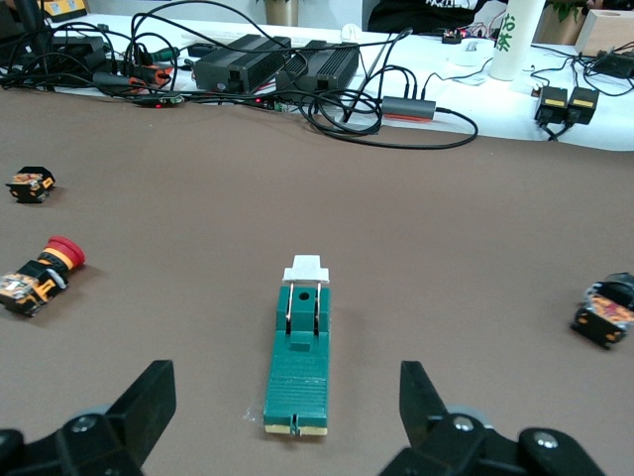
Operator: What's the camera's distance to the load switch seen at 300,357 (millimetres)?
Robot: 289 mm.
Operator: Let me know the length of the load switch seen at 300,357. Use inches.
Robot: 5.6 in.
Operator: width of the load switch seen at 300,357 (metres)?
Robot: 0.043 m.
